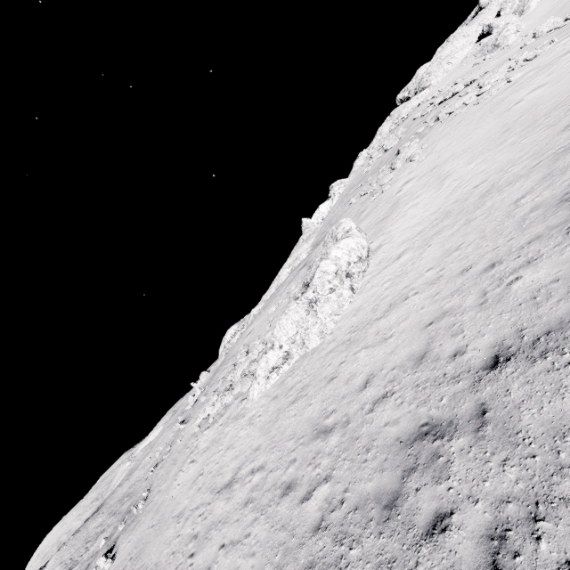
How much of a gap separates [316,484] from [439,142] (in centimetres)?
2671

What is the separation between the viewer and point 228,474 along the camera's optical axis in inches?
496

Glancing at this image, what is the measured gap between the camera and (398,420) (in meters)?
7.57

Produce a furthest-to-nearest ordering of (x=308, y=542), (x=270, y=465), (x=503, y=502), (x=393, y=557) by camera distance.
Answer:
(x=270, y=465)
(x=308, y=542)
(x=393, y=557)
(x=503, y=502)

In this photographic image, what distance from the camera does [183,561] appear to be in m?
10.5

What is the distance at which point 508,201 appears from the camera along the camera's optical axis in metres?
11.8

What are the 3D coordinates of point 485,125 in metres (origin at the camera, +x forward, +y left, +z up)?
(20.12, -14.18, 11.29)

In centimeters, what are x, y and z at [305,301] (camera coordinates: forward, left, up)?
(1647, -116, -95)

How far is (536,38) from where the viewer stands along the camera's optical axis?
3055 centimetres

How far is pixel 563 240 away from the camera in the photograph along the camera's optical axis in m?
7.99

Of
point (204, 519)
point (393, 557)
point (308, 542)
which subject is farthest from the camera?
point (204, 519)

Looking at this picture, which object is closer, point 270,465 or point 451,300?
point 451,300

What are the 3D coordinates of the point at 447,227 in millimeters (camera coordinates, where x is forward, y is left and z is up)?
(14125, -8056, 2847)

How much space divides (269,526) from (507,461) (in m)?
6.83

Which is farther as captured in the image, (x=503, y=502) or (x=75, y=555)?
(x=75, y=555)

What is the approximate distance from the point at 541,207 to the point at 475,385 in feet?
24.8

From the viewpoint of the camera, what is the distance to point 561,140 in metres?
12.4

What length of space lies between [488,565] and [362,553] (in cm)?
249

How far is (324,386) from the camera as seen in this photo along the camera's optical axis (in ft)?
38.7

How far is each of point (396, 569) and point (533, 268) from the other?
7.99 metres

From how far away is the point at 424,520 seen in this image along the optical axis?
5230mm

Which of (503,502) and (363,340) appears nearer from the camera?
(503,502)

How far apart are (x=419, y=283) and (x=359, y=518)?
29.3 ft
